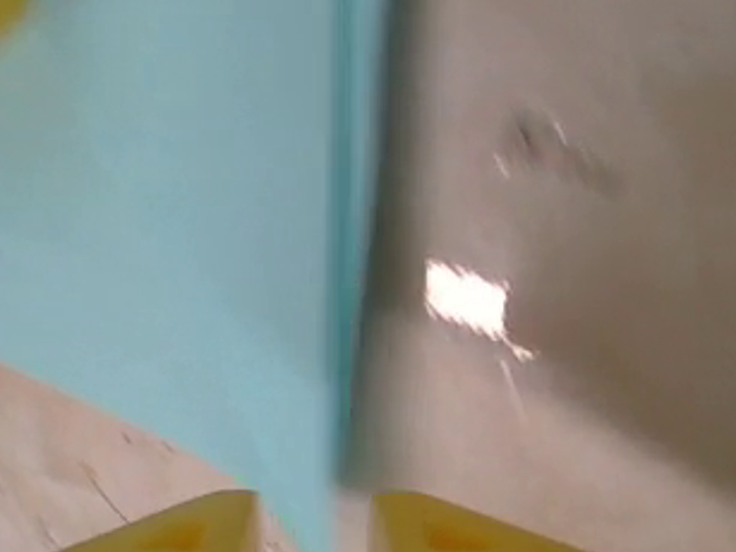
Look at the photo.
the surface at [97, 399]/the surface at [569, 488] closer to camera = The surface at [569, 488]
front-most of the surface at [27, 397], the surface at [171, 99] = The surface at [171, 99]
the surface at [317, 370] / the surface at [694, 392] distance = 48 mm
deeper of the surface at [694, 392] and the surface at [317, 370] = The surface at [317, 370]
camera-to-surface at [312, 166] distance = 117 mm
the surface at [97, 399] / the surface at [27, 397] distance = 19 mm
